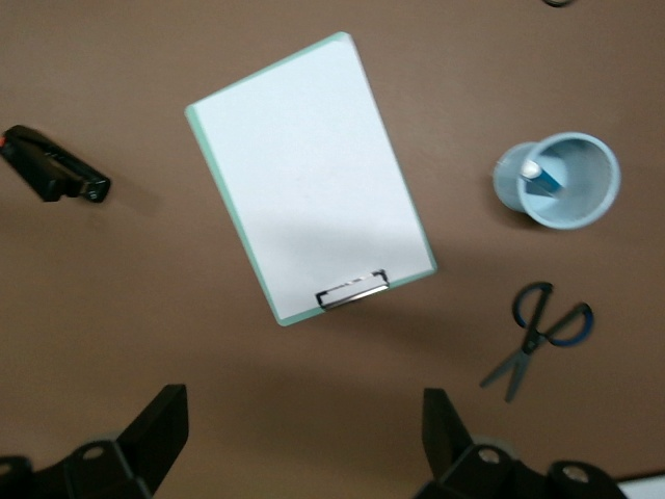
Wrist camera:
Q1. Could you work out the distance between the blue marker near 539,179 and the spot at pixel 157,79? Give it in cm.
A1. around 46.4 cm

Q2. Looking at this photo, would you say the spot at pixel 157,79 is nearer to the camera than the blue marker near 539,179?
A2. no

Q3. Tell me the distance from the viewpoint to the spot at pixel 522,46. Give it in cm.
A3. around 44.6 cm

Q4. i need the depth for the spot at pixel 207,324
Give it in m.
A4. around 0.557 m

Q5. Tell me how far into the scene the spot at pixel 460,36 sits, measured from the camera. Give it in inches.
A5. around 17.8 in

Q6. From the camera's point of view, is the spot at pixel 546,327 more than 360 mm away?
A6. yes

